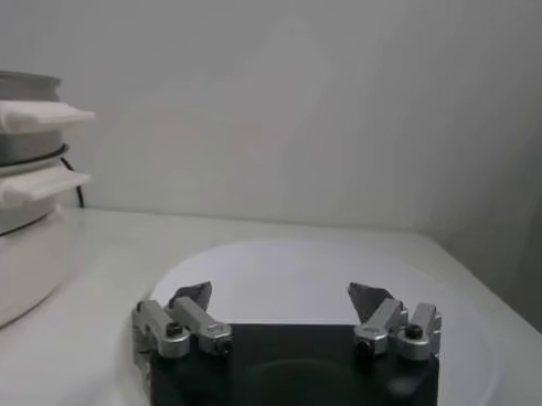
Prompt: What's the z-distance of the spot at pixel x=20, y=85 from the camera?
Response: 29 centimeters.

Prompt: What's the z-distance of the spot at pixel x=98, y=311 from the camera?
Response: 36 centimeters.

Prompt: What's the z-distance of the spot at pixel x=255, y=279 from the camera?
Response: 43 centimeters.

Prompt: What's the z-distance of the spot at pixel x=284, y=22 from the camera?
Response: 57 centimeters.

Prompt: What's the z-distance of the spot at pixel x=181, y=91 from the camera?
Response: 60 centimeters.

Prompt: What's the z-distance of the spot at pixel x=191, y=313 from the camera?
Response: 16 centimeters.

